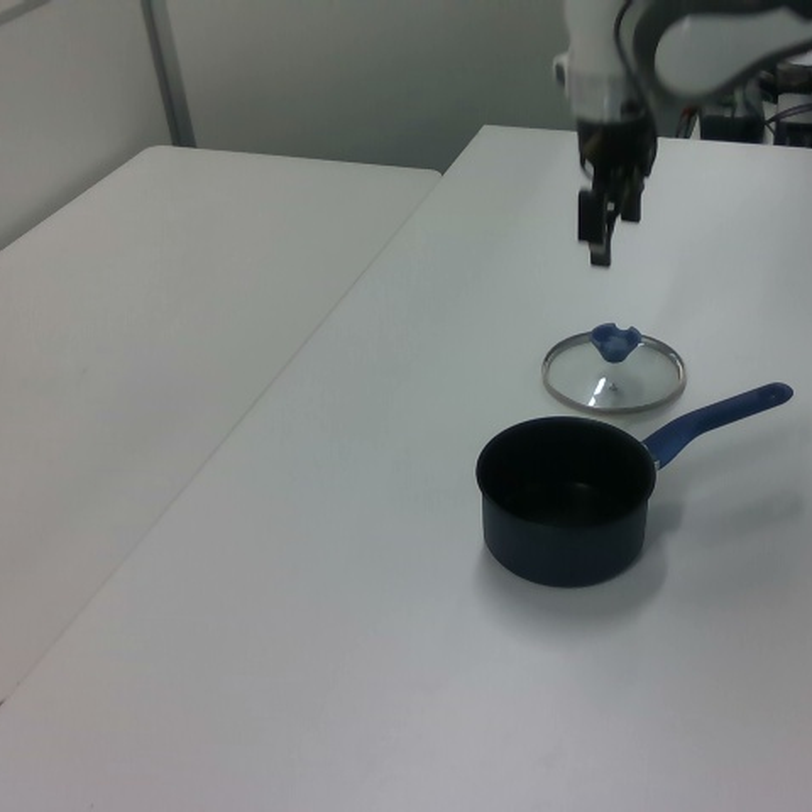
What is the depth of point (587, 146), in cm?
104.2
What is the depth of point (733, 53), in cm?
84.1
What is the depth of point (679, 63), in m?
0.852
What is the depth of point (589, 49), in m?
0.965
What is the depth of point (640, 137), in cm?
102.8
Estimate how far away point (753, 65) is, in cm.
85.1
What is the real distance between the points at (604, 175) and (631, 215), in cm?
12.8
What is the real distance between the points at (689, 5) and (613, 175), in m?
0.235
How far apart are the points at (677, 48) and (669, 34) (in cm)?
1.3
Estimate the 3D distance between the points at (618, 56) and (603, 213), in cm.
15.7
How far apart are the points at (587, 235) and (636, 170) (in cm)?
9.3
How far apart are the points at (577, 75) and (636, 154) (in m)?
0.105
